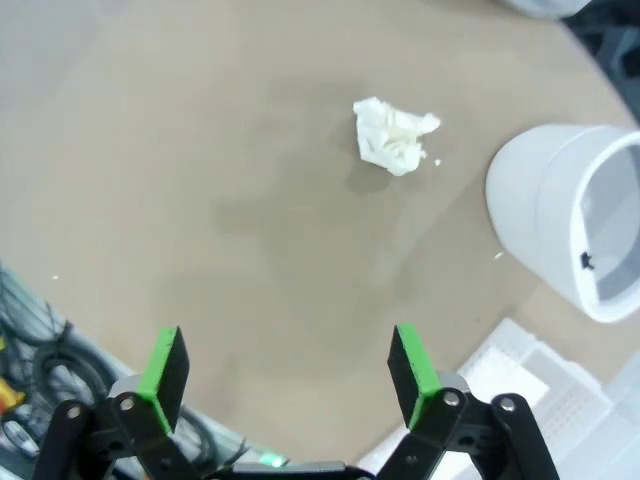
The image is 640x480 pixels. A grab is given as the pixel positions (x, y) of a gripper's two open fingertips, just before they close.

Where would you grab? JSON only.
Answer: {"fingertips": [[377, 181], [397, 97]]}

